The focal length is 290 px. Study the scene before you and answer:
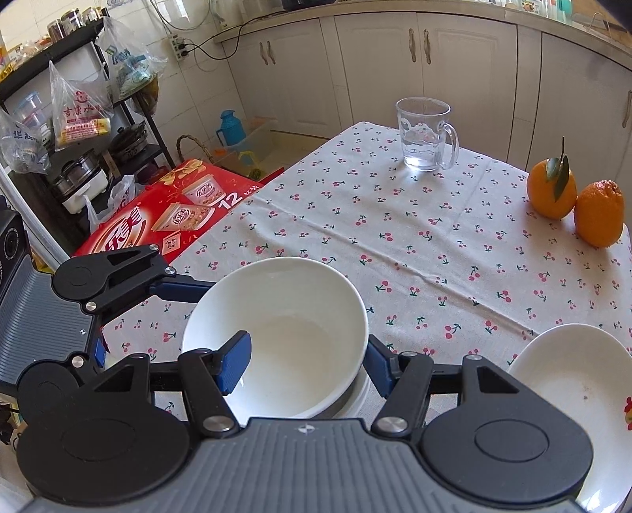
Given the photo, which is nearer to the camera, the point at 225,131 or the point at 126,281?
the point at 126,281

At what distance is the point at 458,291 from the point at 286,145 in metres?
1.67

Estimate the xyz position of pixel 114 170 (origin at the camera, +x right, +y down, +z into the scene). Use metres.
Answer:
(-0.862, -0.456, 1.069)

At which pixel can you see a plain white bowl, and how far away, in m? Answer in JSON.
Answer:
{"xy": [284, 315], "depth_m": 0.185}

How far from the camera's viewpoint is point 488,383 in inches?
2.95

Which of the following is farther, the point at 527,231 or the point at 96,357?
the point at 527,231

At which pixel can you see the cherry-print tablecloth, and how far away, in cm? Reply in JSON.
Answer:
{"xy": [395, 245], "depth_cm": 32.1}

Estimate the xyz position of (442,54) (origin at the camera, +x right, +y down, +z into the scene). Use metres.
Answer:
(0.492, -0.781, 0.760)

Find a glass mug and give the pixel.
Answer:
(425, 136)

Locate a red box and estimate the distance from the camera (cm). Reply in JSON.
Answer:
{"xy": [166, 213], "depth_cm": 52.4}

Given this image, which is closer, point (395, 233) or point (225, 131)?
point (395, 233)

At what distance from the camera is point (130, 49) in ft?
2.44

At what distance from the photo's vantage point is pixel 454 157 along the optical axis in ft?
1.13

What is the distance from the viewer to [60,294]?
13.5 cm

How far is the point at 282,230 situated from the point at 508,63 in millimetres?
982

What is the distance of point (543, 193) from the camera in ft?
0.89

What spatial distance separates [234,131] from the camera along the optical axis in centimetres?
151.0

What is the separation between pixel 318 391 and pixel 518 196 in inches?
15.27

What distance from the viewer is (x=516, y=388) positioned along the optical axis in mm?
64

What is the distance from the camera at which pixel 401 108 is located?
0.37 m

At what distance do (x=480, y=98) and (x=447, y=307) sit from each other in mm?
984
